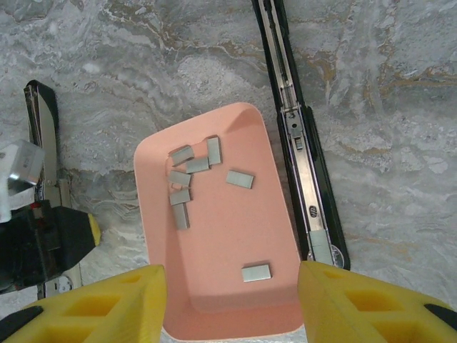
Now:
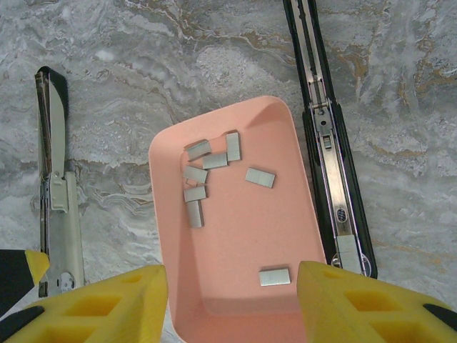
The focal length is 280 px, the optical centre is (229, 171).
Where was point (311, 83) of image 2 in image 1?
[283, 88]
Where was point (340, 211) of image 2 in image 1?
[312, 207]
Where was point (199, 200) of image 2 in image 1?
[184, 203]
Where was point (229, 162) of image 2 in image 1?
[211, 166]
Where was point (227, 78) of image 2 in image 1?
[207, 86]
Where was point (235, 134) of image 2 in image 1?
[216, 139]
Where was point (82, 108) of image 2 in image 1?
[71, 119]
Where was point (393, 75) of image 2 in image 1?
[359, 78]
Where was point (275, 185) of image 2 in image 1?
[254, 186]
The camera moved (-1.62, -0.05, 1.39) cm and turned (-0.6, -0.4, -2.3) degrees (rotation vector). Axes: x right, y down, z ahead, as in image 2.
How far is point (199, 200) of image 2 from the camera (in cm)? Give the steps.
Same point in image 1: (184, 203)
Lens distortion: small
Corrected for the turn = (184, 203) rotated by (0.6, 0.4, 2.3) degrees = (185, 198)
Disparity in x = 185 - 199 = -14 px
Pixels from centre = 185 - 229 = -44 px
Depth = (focal length × move right - pixels from centre × move ahead) / disparity = (280 × (-1.62) - (-44) × 1.39) / (-14) = (-453.6 - (-61.16)) / (-14) = -392.44 / (-14) = 28.0 cm
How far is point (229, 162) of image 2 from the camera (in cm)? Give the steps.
Same point in image 1: (211, 166)
Lens distortion: small
Corrected for the turn = (211, 166) rotated by (0.6, 0.4, 2.3) degrees = (213, 162)
Disparity in x = 213 - 229 = -16 px
Pixels from centre = 213 - 229 = -16 px
Depth = (focal length × move right - pixels from centre × move ahead) / disparity = (280 × (-1.62) - (-16) × 1.39) / (-16) = (-453.6 - (-22.24)) / (-16) = -431.36 / (-16) = 27.0 cm
